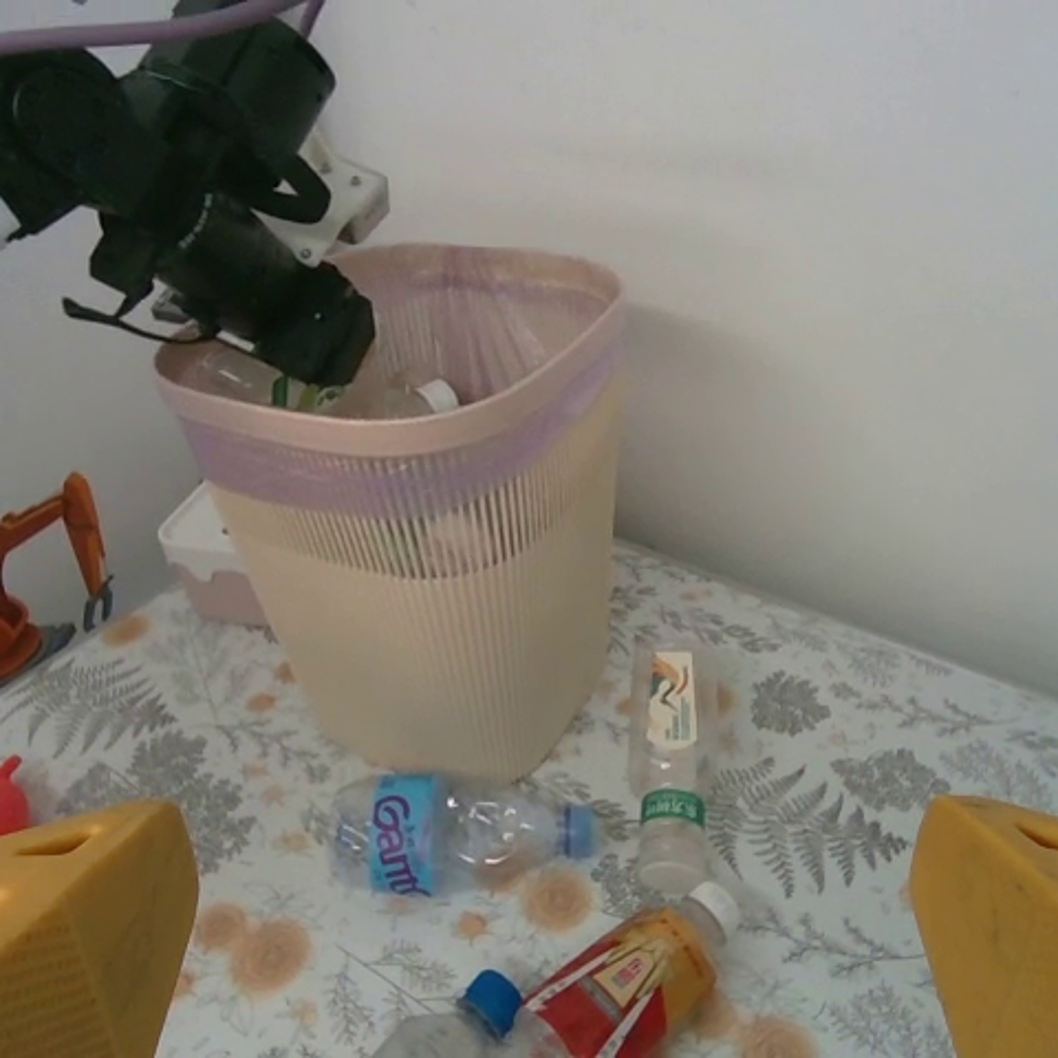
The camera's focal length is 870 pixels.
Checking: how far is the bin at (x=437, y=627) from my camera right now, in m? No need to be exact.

0.49 metres.

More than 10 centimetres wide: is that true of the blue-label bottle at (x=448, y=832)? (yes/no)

No.

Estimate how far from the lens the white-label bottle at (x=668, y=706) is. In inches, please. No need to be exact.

22 inches.

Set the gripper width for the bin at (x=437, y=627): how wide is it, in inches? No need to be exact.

10 inches.

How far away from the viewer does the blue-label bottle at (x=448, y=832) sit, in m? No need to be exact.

0.54 metres.

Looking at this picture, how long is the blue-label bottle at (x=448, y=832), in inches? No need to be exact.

7 inches.

